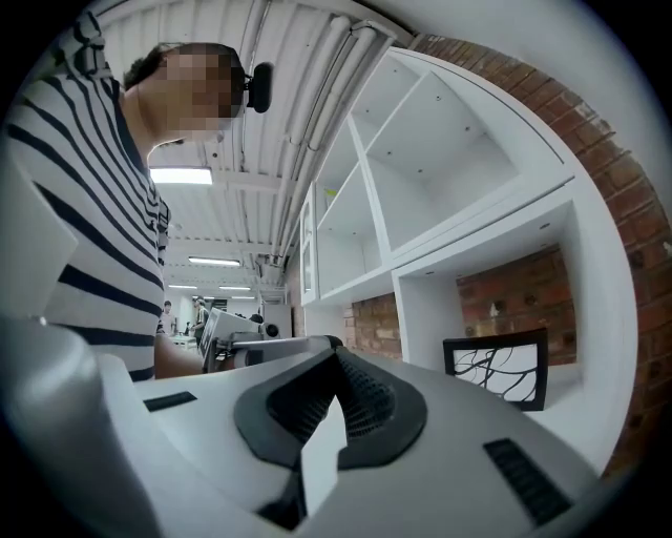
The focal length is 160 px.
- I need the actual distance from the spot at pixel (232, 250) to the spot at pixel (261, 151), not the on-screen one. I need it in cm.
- 228.9 centimetres.
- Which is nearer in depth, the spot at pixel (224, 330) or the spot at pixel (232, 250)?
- The spot at pixel (224, 330).
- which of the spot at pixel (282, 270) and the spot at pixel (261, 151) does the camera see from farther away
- The spot at pixel (282, 270).
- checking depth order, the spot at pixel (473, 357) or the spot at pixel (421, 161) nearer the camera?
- The spot at pixel (473, 357).
